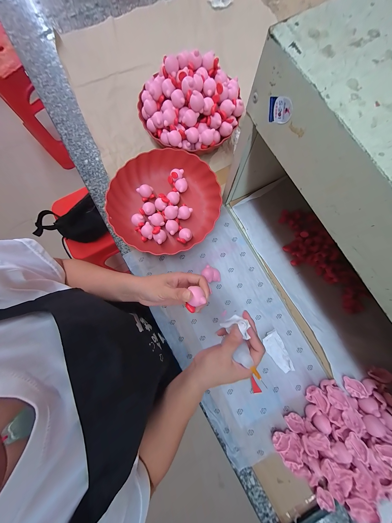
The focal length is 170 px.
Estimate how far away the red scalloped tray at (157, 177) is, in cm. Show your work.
Edge pixels: (105, 201), (221, 201)
Physical size ≈ 26.2 cm
Apparent size = 221 - 105 = 116 px
Depth = focal length · physical size / apparent size = 170 · 26.2 / 116 = 38.4 cm
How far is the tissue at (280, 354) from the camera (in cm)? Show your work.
Edge pixels: (268, 332), (287, 373)
Physical size ≈ 9.0 cm
Apparent size = √((287 - 268)² + (373 - 332)²) = 45 px
Depth = focal length · physical size / apparent size = 170 · 9.0 / 45 = 34.0 cm
